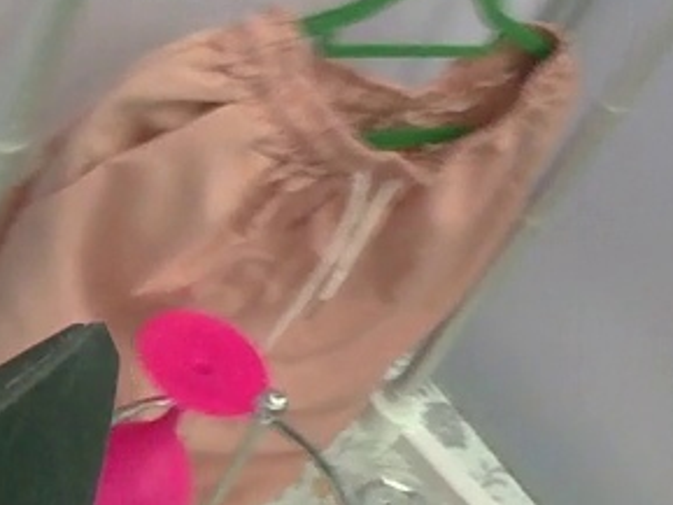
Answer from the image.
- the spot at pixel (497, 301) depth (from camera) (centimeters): 105.6
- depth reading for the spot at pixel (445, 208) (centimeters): 65.7
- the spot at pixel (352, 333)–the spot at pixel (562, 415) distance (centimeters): 36.6
